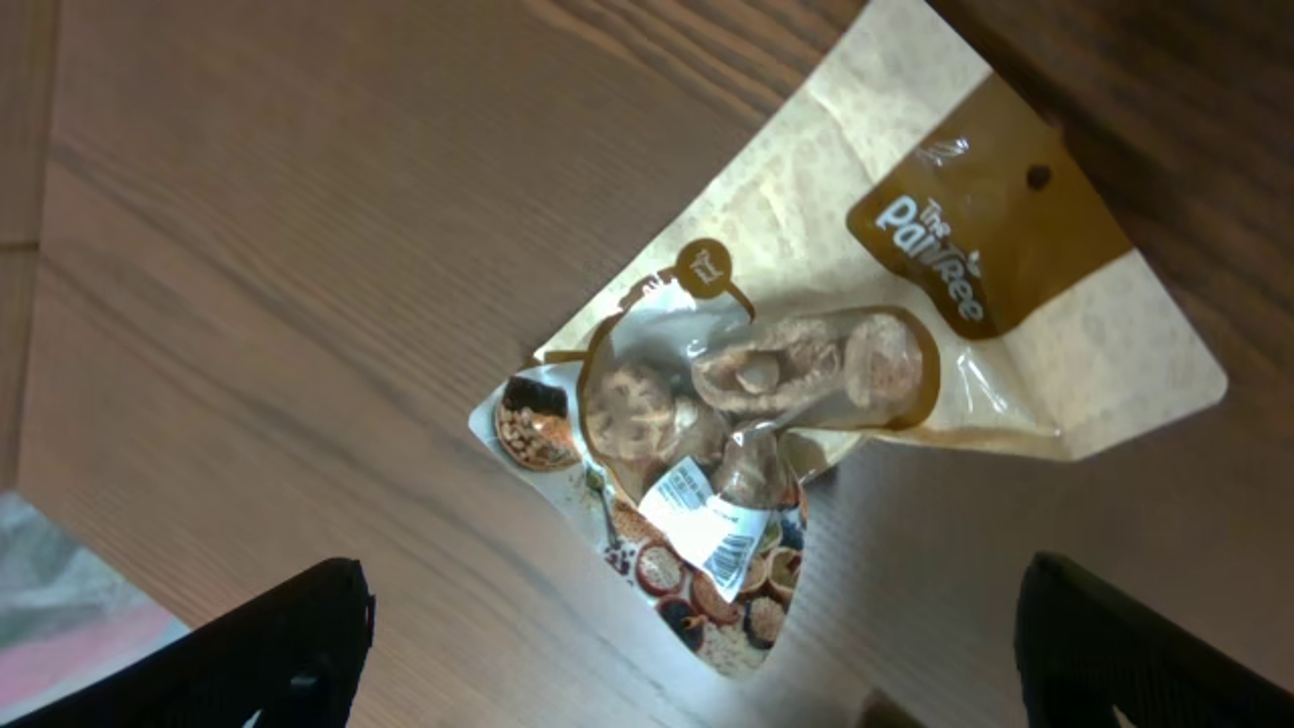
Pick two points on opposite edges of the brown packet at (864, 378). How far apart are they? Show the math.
Physical size ≈ 20.4 cm
Opposite edges: (645, 596), (1077, 168)
Size in pixels = sqrt((1077 - 645)^2 + (596 - 168)^2) = 608 px
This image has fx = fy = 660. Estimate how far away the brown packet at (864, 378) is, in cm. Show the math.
Distance from the camera = focal length * physical size / size in pixels = 660 * 20.4 / 608 = 22.1 cm
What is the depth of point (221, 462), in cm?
38.4
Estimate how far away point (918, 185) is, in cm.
22.2
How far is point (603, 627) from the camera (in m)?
0.327
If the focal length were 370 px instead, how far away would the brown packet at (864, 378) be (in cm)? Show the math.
Distance from the camera = focal length * physical size / size in pixels = 370 * 20.4 / 608 = 12.4 cm
